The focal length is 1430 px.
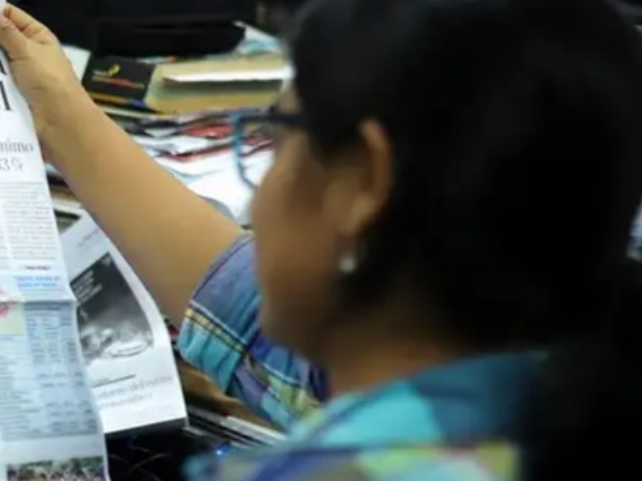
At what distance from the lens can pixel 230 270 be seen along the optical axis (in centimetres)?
121

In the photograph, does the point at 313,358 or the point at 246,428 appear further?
the point at 246,428

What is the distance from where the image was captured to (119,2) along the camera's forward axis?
1.54m

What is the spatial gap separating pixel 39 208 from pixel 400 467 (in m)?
0.46

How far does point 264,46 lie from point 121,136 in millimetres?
481

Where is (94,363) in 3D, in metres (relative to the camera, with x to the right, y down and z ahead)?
(-0.20, 0.11, 1.29)

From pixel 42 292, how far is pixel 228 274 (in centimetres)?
19

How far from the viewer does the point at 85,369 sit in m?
1.12

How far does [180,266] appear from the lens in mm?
1248

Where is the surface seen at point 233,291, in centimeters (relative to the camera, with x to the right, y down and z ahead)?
(-7, 4, 120)

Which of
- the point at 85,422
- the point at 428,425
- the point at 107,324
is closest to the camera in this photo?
the point at 428,425

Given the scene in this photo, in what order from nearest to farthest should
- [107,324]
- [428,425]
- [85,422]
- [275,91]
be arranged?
[428,425]
[85,422]
[107,324]
[275,91]

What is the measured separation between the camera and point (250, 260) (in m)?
1.21

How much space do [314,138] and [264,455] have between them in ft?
0.60

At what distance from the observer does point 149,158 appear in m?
1.30

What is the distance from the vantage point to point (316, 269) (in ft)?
2.75

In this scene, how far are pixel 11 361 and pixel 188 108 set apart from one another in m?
0.55

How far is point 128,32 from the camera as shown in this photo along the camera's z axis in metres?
1.55

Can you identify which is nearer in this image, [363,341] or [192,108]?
[363,341]

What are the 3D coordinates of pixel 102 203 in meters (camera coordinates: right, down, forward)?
(-0.19, -0.03, 1.26)

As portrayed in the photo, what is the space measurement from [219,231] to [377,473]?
541 millimetres

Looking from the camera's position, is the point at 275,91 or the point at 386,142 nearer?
the point at 386,142

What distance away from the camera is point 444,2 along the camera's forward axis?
2.52ft
